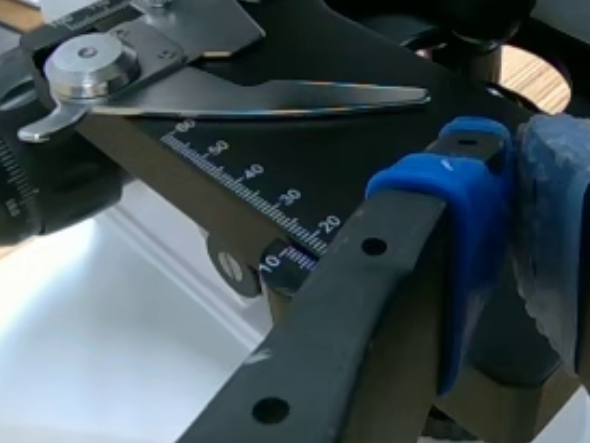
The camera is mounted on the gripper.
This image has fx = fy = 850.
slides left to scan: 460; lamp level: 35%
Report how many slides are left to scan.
There are 460 slides left to scan.
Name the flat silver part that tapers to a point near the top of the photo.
a metal slide clip or lever
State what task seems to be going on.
working with a microscope stage
Find the distance between the point at (526, 24) and the camera.
About 0.188 m
What's the depth to the point at (338, 301)?
About 0.085 m
Check which of the point at (24, 426) and the spot at (249, 94) is farther from the camera.
The point at (24, 426)
which is nearer, the point at (504, 364) or the point at (65, 63)
The point at (504, 364)
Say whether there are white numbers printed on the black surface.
Yes, white numbers are printed along a scale on the black surface.
